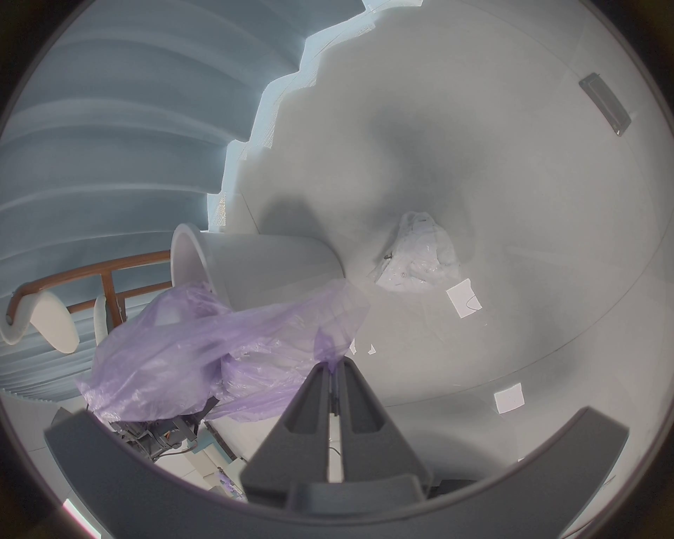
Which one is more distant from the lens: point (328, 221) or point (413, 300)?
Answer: point (328, 221)
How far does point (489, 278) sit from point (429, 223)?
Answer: approx. 4.8in
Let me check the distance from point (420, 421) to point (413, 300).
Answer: approx. 10.0in
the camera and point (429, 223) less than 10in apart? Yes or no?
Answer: yes
